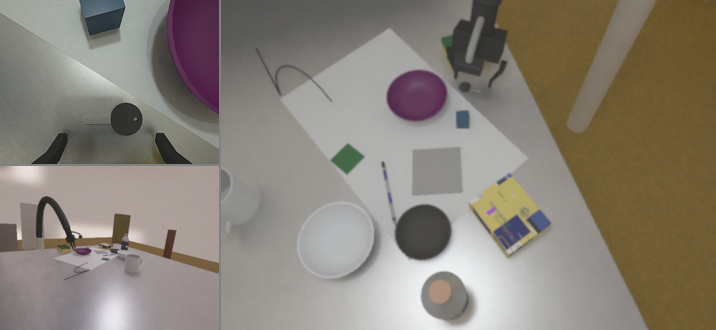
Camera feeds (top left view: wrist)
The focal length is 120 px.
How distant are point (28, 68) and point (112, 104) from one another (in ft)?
0.257

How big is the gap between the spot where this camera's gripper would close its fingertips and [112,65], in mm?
60

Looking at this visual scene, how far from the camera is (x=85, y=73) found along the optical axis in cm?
10.4

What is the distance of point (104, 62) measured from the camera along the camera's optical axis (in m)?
0.104

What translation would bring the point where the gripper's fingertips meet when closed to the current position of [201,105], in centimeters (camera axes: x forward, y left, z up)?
(1.0, -8.3, 2.4)

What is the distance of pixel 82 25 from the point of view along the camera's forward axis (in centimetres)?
10.4

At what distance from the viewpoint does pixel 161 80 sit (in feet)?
0.350

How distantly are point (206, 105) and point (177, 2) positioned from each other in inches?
3.01

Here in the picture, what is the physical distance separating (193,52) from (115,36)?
0.230 ft

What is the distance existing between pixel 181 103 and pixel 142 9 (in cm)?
9.1

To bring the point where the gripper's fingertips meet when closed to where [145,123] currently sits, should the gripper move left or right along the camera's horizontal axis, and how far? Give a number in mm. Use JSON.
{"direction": "right", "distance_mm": 31}

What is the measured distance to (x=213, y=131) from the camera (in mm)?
108

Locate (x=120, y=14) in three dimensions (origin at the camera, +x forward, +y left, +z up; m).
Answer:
(0.086, -0.008, 0.048)

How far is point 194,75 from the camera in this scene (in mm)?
101

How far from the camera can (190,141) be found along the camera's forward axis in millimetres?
107

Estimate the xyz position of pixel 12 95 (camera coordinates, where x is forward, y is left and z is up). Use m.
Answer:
(0.100, 0.082, -0.011)

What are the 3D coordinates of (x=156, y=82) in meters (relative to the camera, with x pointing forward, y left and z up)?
(0.106, -0.042, 0.000)

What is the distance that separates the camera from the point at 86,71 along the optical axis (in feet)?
0.341

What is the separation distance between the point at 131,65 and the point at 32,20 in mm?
93

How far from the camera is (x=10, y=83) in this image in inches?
3.95

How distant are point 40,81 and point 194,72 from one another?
0.133m
